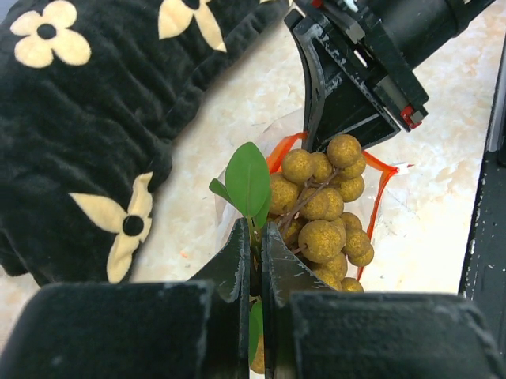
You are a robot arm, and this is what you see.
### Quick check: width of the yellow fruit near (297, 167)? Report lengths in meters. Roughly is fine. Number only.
0.02

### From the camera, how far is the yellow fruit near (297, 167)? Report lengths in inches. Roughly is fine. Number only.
7

